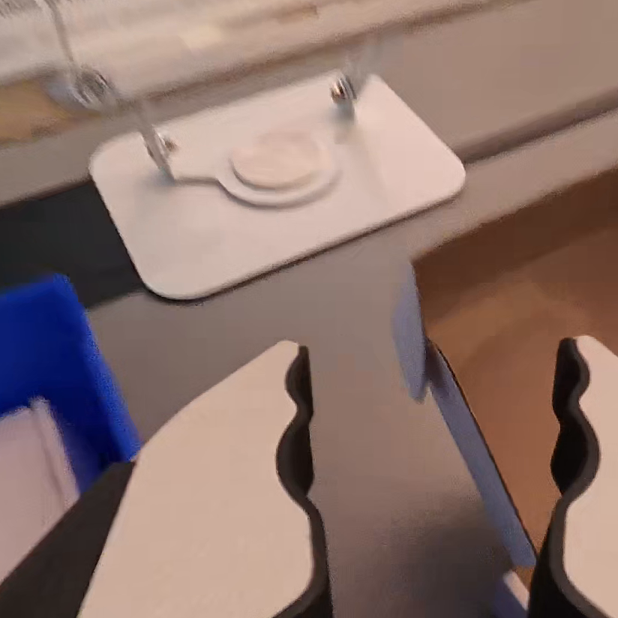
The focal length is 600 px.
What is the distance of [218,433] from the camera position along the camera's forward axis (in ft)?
0.330

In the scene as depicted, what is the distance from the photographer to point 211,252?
1.332 feet

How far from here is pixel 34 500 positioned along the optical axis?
254 mm

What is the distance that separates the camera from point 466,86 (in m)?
0.497

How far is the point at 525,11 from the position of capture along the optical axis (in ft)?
1.850

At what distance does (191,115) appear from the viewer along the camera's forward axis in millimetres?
505

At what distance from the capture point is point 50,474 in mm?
260

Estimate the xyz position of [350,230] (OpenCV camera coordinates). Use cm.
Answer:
(3.3, -4.8, 40.2)

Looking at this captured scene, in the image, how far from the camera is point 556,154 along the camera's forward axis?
1.422 feet

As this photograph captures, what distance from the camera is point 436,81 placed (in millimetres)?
506
